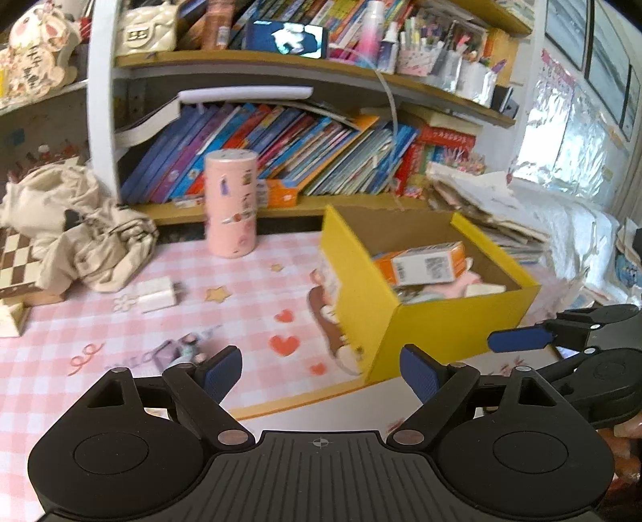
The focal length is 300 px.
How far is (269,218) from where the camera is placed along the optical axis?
58.9 cm

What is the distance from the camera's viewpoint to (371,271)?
0.971 feet

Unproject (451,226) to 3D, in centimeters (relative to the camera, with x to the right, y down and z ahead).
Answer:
(22.7, -9.0, 49.1)

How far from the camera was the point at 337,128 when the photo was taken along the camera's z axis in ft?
1.898

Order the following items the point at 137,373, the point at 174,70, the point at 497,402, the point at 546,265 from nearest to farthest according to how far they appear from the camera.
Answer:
1. the point at 497,402
2. the point at 137,373
3. the point at 174,70
4. the point at 546,265

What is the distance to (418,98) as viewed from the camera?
24.12 inches

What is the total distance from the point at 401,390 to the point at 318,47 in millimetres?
565

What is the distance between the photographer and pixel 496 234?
0.577 metres

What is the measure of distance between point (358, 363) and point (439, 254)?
0.169 meters

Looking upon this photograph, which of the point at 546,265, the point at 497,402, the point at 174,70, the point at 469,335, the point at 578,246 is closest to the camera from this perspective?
the point at 497,402

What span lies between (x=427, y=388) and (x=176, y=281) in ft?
1.314

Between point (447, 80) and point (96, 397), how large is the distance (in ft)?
2.279

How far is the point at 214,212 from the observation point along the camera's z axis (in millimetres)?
433

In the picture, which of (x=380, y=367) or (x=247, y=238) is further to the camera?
(x=247, y=238)

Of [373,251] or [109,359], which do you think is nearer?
[109,359]

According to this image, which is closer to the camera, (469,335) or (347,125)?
(469,335)

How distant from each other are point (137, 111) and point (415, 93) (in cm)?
65.5

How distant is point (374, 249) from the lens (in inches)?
18.80

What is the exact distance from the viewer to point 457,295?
372mm

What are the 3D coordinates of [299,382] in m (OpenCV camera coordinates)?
(-0.025, 0.114, 0.310)

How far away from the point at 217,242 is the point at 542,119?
1540mm

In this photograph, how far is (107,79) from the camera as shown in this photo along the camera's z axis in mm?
285

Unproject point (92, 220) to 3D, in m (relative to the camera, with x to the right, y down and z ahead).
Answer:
(-0.350, -0.087, 0.352)
